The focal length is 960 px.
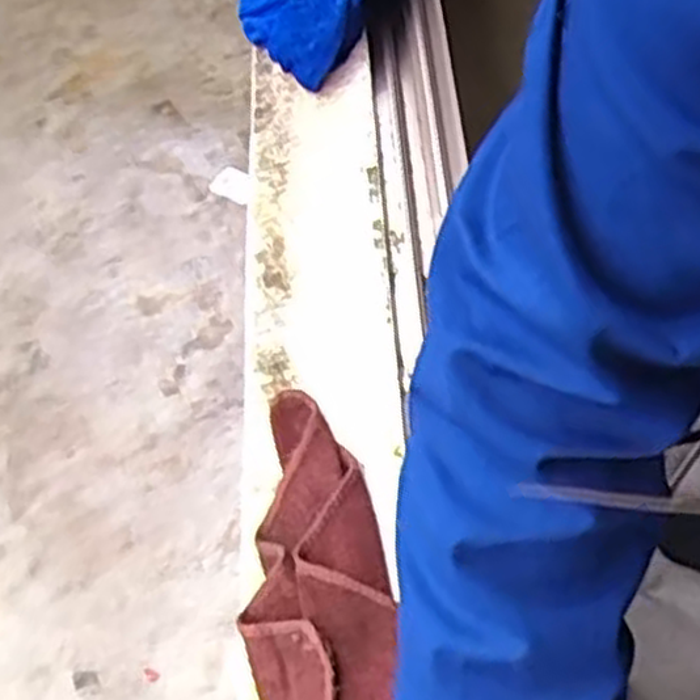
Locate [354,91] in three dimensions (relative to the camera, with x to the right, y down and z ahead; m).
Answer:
(0.003, -0.216, 0.789)

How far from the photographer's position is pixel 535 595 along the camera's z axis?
0.347 metres

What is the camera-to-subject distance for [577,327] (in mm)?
284

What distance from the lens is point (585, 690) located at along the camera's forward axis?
358 millimetres

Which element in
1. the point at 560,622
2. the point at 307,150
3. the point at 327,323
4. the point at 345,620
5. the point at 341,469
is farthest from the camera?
the point at 307,150

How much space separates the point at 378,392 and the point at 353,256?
0.386 feet

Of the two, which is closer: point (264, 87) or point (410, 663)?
point (410, 663)

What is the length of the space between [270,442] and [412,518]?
26.1 cm

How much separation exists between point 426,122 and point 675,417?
474 mm

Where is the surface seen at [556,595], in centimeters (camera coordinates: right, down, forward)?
(7.4, 8.8, 35.0)

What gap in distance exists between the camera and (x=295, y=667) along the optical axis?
0.533 metres

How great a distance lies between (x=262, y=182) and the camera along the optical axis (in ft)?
2.461

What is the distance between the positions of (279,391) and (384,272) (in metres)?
0.111

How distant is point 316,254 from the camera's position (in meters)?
0.702

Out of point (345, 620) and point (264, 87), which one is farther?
point (264, 87)

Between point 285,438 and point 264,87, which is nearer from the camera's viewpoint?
point 285,438

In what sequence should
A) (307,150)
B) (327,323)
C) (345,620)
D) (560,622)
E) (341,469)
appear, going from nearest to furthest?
(560,622) → (345,620) → (341,469) → (327,323) → (307,150)

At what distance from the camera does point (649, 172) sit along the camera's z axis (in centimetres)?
25.4

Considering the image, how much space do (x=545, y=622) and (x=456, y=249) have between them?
0.450ft

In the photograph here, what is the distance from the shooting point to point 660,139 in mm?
243

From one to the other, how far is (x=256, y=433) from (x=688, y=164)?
43.1 cm

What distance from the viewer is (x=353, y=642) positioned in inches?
20.65

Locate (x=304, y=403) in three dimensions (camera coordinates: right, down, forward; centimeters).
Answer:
(-2.8, 3.3, 62.1)
